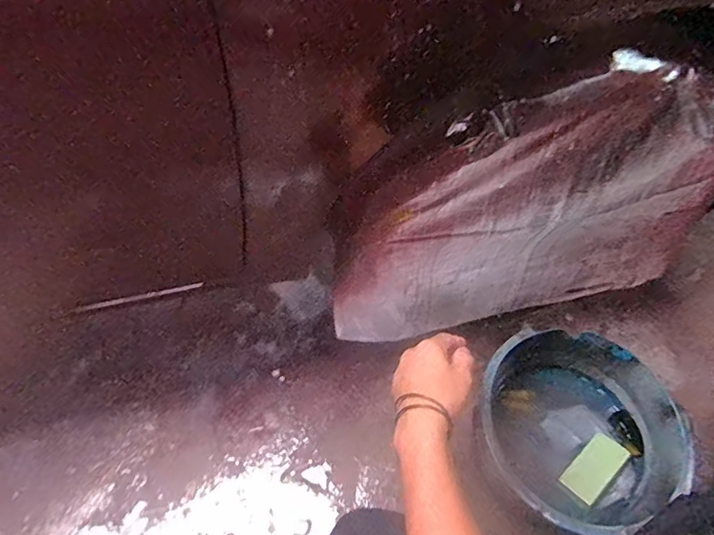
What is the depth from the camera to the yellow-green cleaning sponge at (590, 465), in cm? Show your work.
Edge pixels: (617, 442), (574, 495)
Physical span across the line of sight ≈ 9.6 cm
Span in the image = √((617 - 574)² + (495 - 442)²) = 68 px
Focal length ≈ 490 px
Distance from the camera = focal length × physical span / span in the image = 490 × 9.6 / 68 = 69.2 cm
